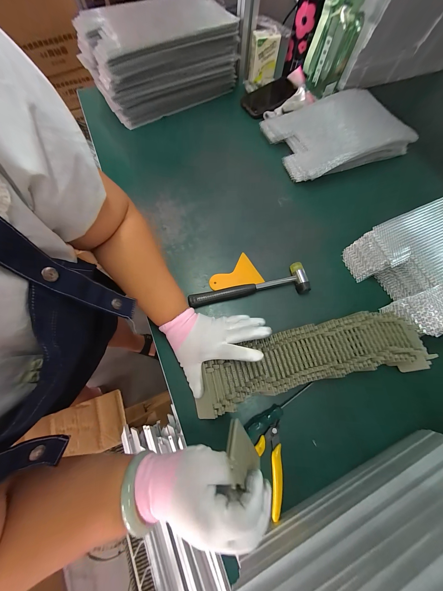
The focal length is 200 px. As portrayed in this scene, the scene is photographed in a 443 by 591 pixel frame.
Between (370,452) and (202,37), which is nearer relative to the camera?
(370,452)

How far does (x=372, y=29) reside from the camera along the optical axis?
0.513 m

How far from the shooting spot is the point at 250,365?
326 millimetres

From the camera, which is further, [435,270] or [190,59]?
[190,59]

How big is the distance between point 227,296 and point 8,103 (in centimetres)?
32.5

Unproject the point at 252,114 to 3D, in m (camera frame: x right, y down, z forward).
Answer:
(0.086, -0.505, 0.571)

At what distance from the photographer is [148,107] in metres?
0.529

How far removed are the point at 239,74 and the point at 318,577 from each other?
0.987m

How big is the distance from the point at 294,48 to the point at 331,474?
973 millimetres

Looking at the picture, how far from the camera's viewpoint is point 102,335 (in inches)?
24.65

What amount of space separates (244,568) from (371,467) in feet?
0.720

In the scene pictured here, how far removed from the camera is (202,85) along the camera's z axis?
1.792 ft

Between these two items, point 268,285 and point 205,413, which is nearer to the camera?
point 205,413

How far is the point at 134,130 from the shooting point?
0.536 m

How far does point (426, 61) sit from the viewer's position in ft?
2.104

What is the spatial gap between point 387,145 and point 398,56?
13.75 inches

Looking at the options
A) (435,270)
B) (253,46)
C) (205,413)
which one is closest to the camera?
(205,413)

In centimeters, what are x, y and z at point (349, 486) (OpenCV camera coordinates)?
(18.4, 27.3, 29.3)

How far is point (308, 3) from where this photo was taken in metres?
0.485

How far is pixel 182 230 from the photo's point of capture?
0.448 meters

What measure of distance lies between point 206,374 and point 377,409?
0.323 metres

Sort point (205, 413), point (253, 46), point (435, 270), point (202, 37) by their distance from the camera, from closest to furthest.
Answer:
1. point (205, 413)
2. point (435, 270)
3. point (202, 37)
4. point (253, 46)

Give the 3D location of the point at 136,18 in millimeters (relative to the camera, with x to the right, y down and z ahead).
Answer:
(-201, -657, 486)
